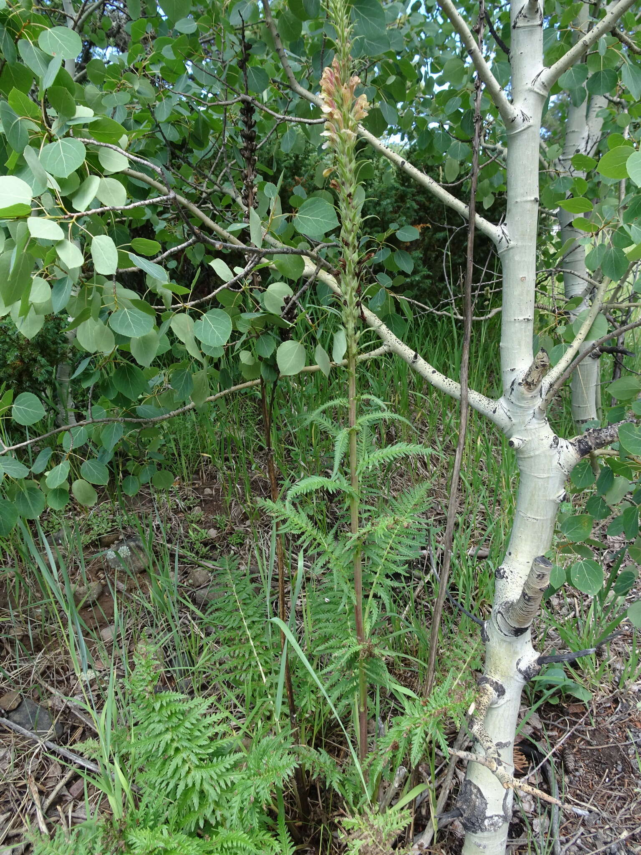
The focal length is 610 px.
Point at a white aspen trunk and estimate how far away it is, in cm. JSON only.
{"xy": [576, 255], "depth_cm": 132.7}
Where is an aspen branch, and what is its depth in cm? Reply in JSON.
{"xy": [366, 313], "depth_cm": 82.6}
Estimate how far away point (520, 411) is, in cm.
75.5
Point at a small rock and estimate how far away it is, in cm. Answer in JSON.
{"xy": [35, 719], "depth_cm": 96.4}
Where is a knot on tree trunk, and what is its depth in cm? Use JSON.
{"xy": [526, 600], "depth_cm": 69.3}
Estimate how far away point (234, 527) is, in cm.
128.4
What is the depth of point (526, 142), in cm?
73.7
